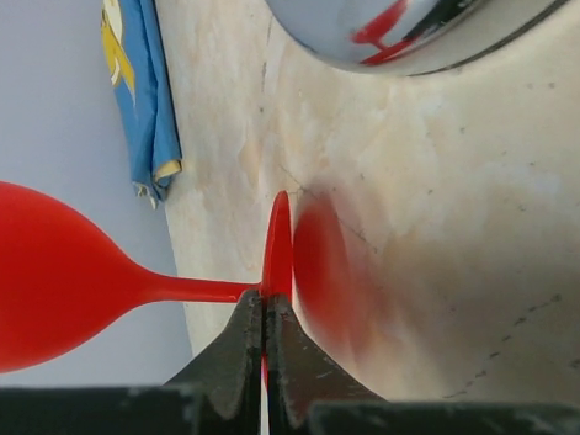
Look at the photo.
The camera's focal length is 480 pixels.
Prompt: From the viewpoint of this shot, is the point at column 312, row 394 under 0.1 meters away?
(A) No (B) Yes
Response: (B) Yes

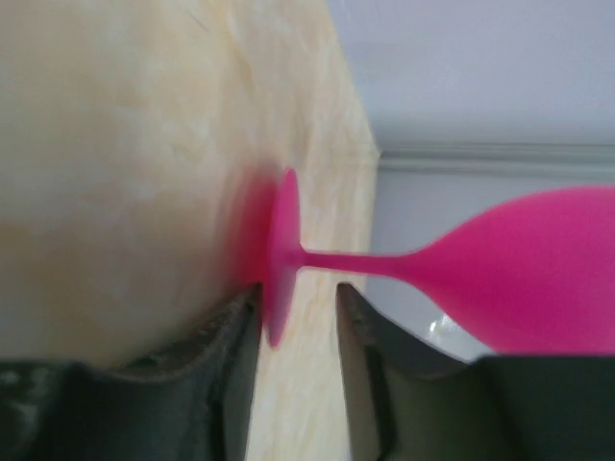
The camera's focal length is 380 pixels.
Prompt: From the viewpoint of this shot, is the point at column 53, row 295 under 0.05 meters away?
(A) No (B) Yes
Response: (A) No

